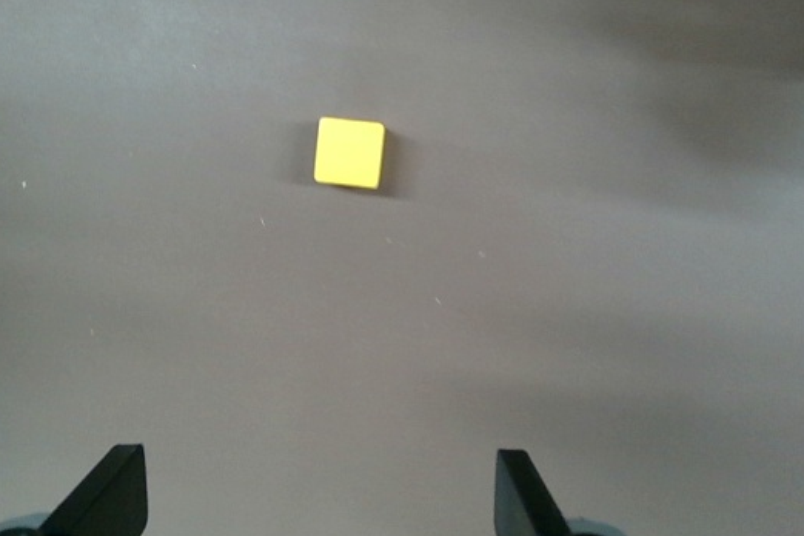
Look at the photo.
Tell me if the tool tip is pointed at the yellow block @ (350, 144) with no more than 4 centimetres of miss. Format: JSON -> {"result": false}
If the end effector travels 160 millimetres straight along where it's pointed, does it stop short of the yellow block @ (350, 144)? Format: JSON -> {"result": true}
